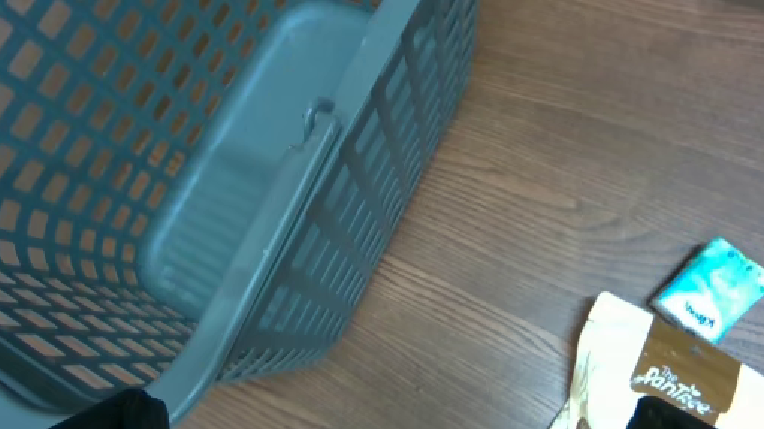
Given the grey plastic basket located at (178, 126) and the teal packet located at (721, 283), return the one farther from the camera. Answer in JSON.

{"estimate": "grey plastic basket"}

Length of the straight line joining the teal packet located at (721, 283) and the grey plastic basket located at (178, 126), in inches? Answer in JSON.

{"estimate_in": 19.6}

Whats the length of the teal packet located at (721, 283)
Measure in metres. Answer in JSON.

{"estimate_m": 0.075}

